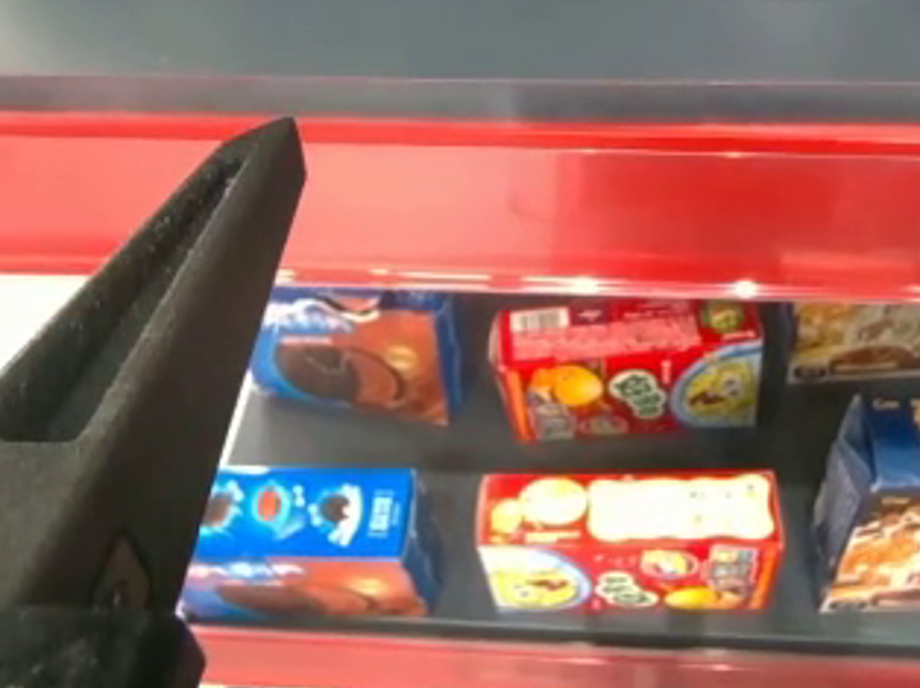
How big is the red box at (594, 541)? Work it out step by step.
Actual size ≈ 14.2 cm
Endpoints: (479, 541), (780, 541)
Apparent size = 780 − 479 = 301 px
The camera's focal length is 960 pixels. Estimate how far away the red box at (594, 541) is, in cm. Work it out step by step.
Distance from the camera = focal length × actual size ÷ apparent size = 960 × 14.2 ÷ 301 = 45.3 cm
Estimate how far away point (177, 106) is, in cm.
20.7
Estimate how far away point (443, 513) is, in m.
0.519
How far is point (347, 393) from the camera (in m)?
0.554
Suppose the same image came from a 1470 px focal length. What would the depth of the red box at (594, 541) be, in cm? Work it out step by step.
Distance from the camera = focal length × actual size ÷ apparent size = 1470 × 14.2 ÷ 301 = 69.3 cm
